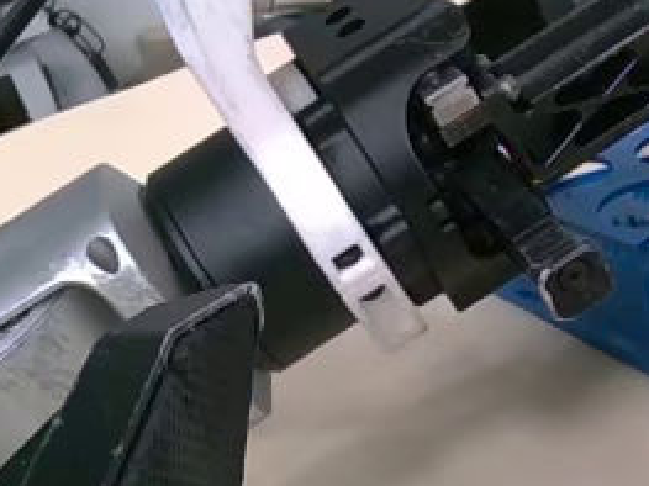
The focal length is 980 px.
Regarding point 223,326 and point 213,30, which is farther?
point 213,30

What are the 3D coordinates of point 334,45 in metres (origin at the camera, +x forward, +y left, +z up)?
(0.193, -0.002, 0.038)

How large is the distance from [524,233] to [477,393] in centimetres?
12.7

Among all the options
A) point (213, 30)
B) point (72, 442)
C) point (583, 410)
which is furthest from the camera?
point (583, 410)

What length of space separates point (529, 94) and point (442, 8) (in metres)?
0.024

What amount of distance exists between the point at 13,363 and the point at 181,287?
1.32 inches

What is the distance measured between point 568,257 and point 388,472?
0.408 feet

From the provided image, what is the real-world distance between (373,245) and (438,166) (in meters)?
0.019

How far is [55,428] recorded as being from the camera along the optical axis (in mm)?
74

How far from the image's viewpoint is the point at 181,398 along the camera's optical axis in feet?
0.264

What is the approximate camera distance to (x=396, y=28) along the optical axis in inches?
7.38

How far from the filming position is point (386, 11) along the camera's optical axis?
19.4 centimetres

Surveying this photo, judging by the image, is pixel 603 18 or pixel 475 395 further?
pixel 475 395

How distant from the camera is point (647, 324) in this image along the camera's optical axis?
264mm

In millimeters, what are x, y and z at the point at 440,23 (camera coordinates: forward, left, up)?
(184, -22, 41)

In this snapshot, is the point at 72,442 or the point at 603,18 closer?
the point at 72,442

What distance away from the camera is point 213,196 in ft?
0.643

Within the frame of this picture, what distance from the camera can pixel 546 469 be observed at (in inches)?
9.99

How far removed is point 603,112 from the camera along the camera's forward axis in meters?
0.184

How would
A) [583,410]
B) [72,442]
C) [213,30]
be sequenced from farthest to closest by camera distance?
1. [583,410]
2. [213,30]
3. [72,442]

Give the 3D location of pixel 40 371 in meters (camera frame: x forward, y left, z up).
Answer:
(0.181, 0.051, -0.023)

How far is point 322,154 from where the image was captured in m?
0.183

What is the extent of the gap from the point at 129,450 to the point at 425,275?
0.409 feet
